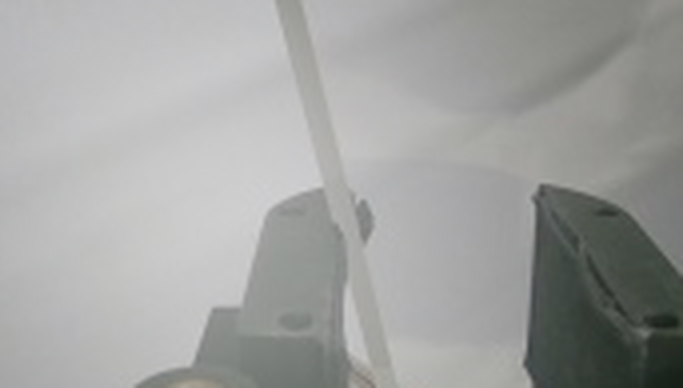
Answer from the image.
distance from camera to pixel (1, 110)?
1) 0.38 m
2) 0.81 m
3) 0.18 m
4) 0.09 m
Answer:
3)
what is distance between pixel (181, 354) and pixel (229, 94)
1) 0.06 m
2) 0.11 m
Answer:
1)
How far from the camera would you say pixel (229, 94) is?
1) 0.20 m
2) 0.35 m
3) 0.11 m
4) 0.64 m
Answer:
1)
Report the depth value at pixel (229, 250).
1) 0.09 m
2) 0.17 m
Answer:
2)
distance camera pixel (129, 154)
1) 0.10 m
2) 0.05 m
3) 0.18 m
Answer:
3)
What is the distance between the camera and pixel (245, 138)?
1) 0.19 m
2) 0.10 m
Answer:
1)
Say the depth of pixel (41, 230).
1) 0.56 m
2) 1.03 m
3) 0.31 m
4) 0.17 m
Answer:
4)
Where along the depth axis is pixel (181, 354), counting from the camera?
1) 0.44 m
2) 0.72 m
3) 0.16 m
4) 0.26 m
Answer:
3)
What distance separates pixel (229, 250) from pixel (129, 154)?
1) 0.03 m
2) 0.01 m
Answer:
1)
